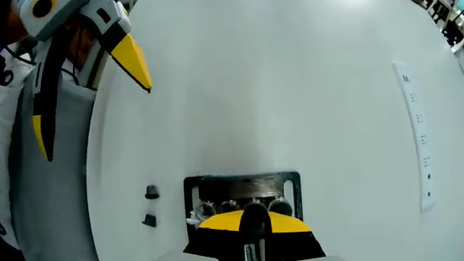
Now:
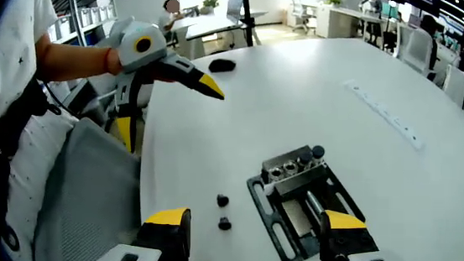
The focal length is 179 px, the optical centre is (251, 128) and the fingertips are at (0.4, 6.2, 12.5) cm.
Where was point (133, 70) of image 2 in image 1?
[49, 36]
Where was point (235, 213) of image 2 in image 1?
[163, 212]
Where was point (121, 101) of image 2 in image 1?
[35, 88]
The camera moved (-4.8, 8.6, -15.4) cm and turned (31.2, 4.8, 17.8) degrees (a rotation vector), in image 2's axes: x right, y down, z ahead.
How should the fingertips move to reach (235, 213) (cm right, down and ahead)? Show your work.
Same point in image 1: (163, 212)
Lens distortion: too large to triangulate
Depth: about 24.5 cm
Right of the camera: about -2.4 cm
Down from the camera: about 12.8 cm
From the fingertips = (right, down, depth) - fingertips = (-2.4, 12.8, 24.5) - (0.4, 6.2, 12.5) = (-2.8, 6.6, 12.0) cm
Between the fingers? no
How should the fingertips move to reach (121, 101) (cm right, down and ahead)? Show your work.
Same point in image 1: (35, 88)
Lens distortion: too large to triangulate
Depth: about 20.3 cm
Right of the camera: about -18.5 cm
Down from the camera: about -3.9 cm
From the fingertips = (right, down, depth) - fingertips = (-18.5, -3.9, 20.3) - (0.4, 6.2, 12.5) = (-18.9, -10.1, 7.8) cm
Between the fingers? no
